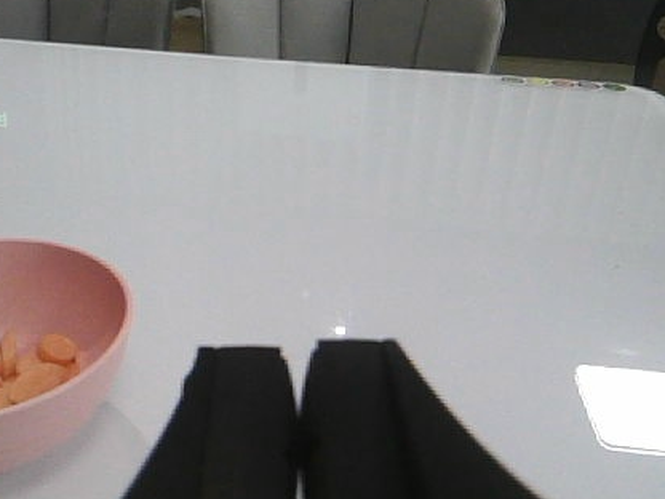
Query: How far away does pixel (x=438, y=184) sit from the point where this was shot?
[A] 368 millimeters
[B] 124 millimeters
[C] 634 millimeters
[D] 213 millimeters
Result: C
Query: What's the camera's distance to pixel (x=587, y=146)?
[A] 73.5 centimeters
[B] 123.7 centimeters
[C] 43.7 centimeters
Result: A
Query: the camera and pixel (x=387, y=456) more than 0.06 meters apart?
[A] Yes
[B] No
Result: A
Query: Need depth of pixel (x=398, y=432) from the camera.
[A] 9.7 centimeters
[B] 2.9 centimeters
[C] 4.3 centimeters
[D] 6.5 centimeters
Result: A
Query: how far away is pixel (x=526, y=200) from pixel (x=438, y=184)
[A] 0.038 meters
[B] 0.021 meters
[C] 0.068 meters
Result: C
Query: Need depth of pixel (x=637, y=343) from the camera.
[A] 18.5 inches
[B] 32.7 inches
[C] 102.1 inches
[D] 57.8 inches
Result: A
